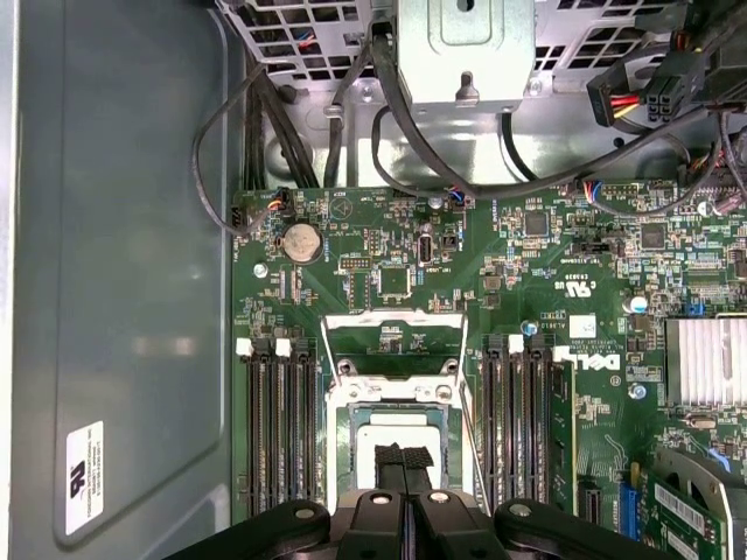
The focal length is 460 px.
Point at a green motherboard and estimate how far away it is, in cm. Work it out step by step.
Pixel: (564, 291)
Edges: (489, 201), (489, 506)
Apparent size = 506 − 201 = 305 px
True size ≈ 15.7 cm
Depth = focal length × true size / apparent size = 460 × 15.7 / 305 = 23.7 cm
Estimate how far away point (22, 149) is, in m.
0.120
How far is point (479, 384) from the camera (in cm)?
23.9
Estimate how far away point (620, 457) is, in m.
0.231
